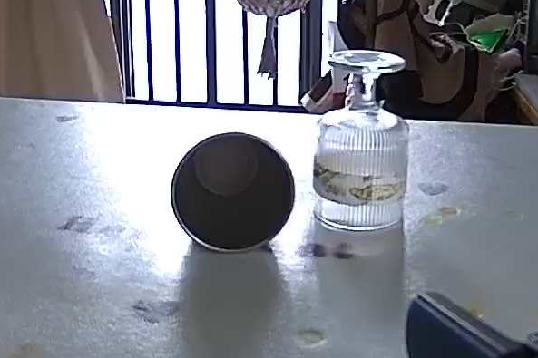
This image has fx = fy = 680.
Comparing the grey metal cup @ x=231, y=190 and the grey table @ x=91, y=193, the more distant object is the grey table.
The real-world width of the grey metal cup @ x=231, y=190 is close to 3 inches.
